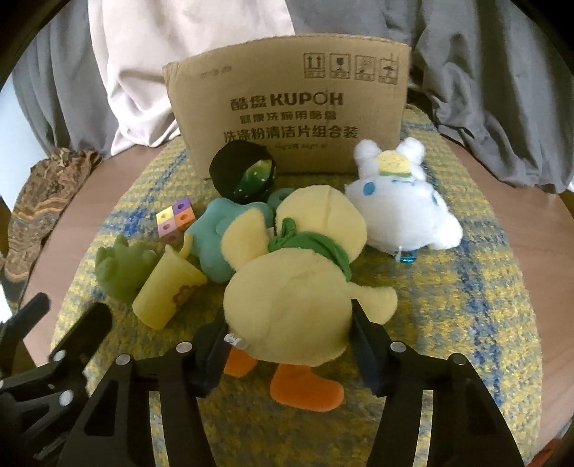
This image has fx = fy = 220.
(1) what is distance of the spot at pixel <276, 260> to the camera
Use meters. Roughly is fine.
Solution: 0.11 meters.
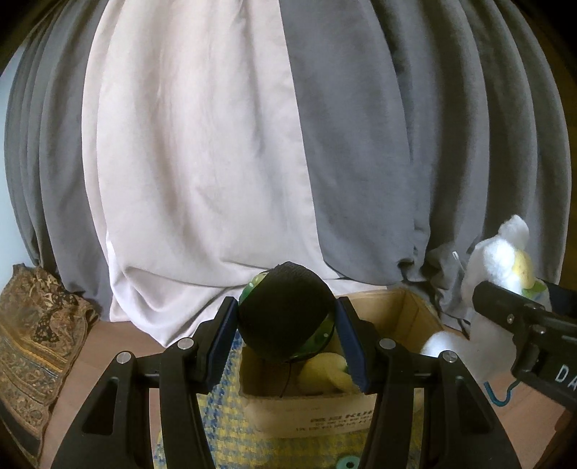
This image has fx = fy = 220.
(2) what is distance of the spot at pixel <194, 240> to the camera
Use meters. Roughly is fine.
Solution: 0.36 meters.
